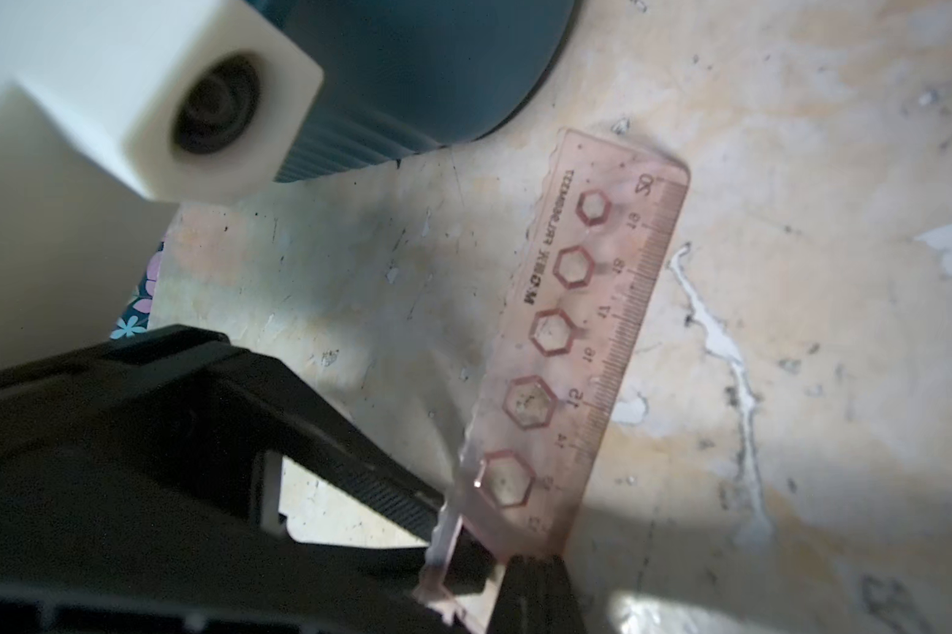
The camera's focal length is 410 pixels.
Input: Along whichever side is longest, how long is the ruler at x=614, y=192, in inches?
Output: 3.9 inches
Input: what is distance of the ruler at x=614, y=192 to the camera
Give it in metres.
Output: 0.099 metres
